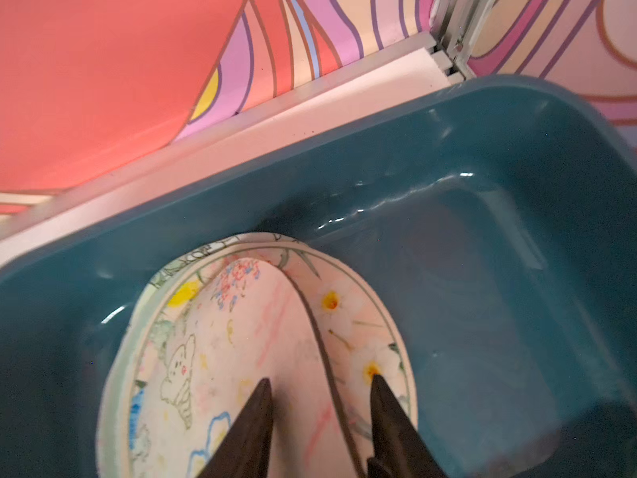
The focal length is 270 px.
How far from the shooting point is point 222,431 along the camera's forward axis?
0.11m

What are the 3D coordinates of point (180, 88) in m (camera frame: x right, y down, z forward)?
(-0.118, -0.120, 0.232)

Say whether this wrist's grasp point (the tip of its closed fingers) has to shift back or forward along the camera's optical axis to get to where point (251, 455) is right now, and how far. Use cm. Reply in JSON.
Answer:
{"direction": "back", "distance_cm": 2.6}

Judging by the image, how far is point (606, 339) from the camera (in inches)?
6.09

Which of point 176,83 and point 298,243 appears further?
point 176,83

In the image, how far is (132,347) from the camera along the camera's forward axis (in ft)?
0.57

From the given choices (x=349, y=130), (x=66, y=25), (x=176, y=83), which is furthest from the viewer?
(x=176, y=83)

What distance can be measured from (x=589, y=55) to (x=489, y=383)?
0.23 metres

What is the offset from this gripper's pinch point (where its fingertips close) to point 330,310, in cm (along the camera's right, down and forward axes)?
(0.4, -1.1, 6.3)

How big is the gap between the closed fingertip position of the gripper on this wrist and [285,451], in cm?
2.1

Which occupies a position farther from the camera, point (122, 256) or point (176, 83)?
point (176, 83)

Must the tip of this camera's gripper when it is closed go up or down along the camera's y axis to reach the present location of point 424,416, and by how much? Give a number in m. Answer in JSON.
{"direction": "down", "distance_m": 0.051}

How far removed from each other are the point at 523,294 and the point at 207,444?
19.7cm

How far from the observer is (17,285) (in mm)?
147

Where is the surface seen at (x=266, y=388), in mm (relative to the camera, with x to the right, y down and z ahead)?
(-17, 45, 88)

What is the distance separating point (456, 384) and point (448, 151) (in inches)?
5.59

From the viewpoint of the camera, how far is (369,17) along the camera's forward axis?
24.6 cm

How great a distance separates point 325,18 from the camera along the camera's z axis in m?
0.23

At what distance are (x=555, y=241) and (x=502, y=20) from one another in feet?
0.65

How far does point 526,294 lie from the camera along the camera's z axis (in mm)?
173

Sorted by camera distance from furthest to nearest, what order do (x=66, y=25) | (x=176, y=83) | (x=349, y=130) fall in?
(x=176, y=83), (x=66, y=25), (x=349, y=130)

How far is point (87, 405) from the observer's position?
0.18 meters

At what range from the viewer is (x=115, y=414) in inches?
6.64

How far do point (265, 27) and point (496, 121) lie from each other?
0.19 meters

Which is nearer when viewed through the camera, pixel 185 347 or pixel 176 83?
pixel 185 347

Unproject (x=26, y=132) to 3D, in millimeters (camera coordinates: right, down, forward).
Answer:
(-225, -77, 211)

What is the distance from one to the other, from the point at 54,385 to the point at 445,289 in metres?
0.26
